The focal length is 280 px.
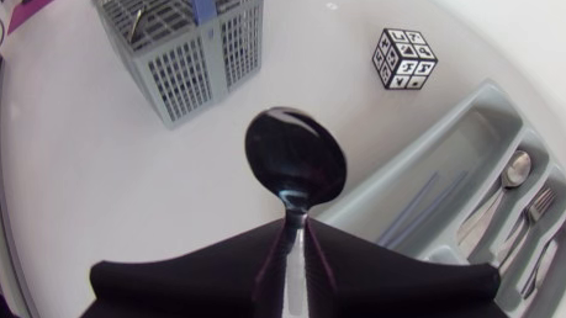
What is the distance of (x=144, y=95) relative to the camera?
31.9 centimetres

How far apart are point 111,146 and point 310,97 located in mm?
251

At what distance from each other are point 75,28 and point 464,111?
675mm

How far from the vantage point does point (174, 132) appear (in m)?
0.306

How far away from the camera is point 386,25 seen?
1.403ft

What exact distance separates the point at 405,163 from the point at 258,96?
7.36 inches

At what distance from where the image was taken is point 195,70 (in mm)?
259

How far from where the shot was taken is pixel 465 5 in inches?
18.10

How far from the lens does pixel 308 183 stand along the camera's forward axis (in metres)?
0.112

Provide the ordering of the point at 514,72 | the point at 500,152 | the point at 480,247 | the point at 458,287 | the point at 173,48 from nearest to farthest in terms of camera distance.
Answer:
the point at 458,287 < the point at 173,48 < the point at 480,247 < the point at 500,152 < the point at 514,72

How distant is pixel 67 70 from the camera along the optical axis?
350 millimetres

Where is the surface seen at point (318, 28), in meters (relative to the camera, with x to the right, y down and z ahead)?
(0.054, -0.204, 0.404)

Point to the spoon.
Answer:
[295,155]

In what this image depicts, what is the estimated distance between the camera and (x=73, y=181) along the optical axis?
27.0cm

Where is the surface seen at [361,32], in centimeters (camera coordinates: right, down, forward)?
(12.6, -20.5, 40.9)

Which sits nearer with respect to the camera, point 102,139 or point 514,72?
point 102,139

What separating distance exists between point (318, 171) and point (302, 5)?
1.386 ft

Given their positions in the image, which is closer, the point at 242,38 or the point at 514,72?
the point at 242,38
